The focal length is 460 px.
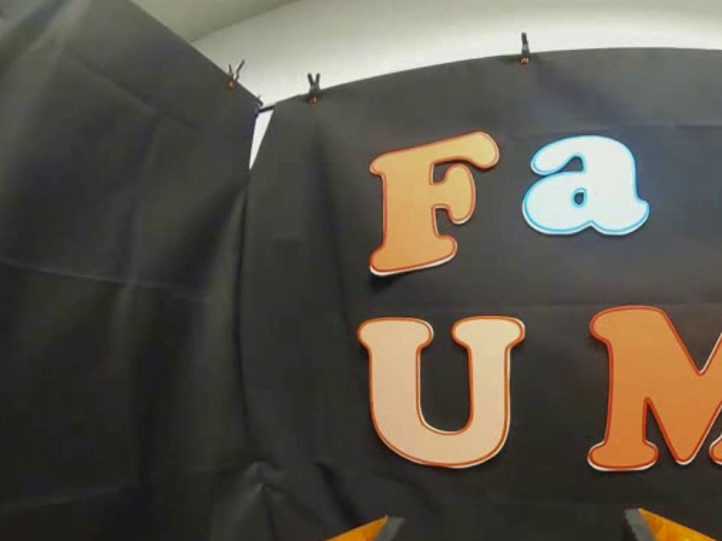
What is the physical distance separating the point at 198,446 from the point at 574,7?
6.369 feet

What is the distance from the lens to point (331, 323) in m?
0.876

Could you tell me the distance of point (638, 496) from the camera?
1.707ft

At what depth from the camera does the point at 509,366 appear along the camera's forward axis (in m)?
0.671

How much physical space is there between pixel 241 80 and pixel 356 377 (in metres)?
1.002

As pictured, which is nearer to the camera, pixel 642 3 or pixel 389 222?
pixel 389 222

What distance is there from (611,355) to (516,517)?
13.78 inches

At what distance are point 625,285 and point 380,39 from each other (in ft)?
5.193

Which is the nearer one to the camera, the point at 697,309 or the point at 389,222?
the point at 697,309

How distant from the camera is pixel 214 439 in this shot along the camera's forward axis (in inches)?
30.05

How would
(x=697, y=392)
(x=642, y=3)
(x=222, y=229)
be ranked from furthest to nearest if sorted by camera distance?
(x=642, y=3) > (x=222, y=229) > (x=697, y=392)

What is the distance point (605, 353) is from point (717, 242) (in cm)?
27.6

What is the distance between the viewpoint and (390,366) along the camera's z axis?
773mm

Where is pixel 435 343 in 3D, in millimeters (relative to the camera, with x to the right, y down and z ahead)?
(122, 139, 745)

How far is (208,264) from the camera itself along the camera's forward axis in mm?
876

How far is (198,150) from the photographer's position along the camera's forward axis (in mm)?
894

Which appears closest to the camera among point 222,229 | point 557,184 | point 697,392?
point 697,392

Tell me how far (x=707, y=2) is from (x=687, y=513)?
6.543ft

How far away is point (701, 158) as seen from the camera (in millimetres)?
592

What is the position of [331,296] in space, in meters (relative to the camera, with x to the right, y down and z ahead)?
(-0.060, 0.057, 0.892)

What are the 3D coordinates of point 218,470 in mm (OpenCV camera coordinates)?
(-289, 394, 740)

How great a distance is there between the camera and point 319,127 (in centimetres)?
99.8
